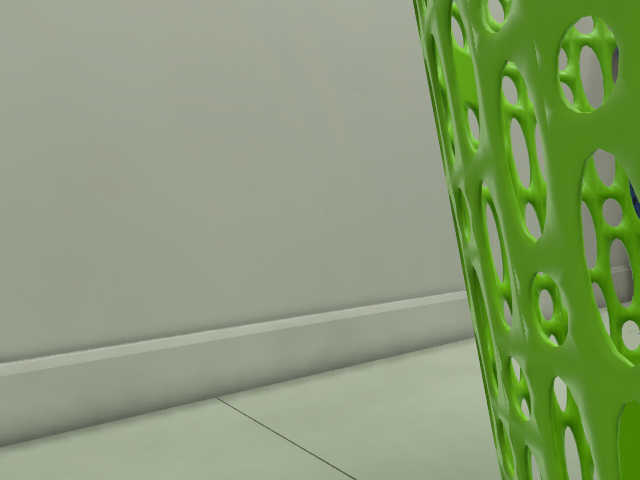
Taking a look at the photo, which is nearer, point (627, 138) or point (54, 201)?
point (627, 138)

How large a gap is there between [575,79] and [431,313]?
70.8cm

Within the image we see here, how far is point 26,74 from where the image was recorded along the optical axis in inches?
26.58

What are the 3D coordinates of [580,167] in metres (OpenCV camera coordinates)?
(0.060, -0.017, 0.119)

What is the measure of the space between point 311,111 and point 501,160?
79.3 cm

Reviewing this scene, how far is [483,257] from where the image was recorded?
174mm

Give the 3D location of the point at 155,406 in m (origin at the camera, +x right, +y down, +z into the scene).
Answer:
(-0.233, 0.236, 0.734)

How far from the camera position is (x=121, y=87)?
0.739m

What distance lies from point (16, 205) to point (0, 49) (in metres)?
0.200

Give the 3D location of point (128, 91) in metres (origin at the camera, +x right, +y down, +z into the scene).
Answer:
(-0.275, -0.213, 0.744)

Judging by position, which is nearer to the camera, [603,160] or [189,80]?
[189,80]

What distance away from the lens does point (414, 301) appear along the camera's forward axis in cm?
101.3

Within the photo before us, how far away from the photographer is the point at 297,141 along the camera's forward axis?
0.894 meters

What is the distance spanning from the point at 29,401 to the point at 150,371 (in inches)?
5.93

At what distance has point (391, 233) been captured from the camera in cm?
100.0

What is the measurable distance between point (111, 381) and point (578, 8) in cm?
72.4

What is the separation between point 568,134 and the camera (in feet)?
0.396

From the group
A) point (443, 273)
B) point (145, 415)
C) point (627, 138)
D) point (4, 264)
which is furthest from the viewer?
point (443, 273)

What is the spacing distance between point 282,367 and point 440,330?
0.363m

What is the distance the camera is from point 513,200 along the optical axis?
147mm

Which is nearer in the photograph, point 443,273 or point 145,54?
point 145,54

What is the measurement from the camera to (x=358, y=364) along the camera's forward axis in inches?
36.56

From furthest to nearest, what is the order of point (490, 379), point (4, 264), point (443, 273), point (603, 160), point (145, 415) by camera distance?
point (603, 160) > point (443, 273) > point (145, 415) > point (4, 264) > point (490, 379)
